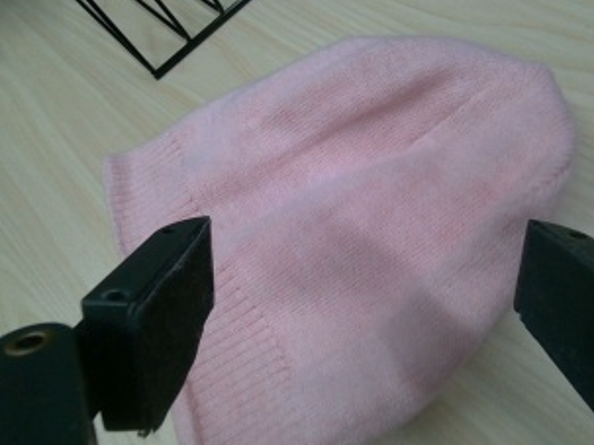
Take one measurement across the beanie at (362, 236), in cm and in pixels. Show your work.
Real size: about 15.8 cm
Endpoints: (309, 57), (415, 412)
Apparent size = sqrt((415 - 309)^2 + (412 - 57)^2) = 370 px
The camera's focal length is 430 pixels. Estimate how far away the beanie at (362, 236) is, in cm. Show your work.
Distance from the camera = focal length * real size / apparent size = 430 * 15.8 / 370 = 18.4 cm
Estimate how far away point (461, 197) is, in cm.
16.8
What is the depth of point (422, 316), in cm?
15.6
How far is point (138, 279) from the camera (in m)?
0.071
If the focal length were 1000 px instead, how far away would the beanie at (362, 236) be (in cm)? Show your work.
Distance from the camera = focal length * real size / apparent size = 1000 * 15.8 / 370 = 42.7 cm
